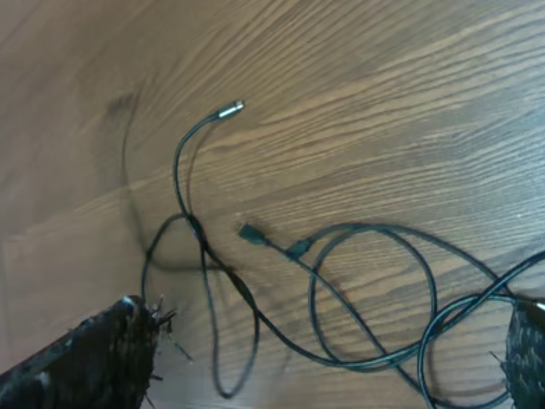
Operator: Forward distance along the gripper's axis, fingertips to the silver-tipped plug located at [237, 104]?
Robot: 38.8 cm
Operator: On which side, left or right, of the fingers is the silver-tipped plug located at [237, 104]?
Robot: left
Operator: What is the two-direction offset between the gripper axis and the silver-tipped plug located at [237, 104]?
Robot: 10.9 cm to the left, 7.7 cm down
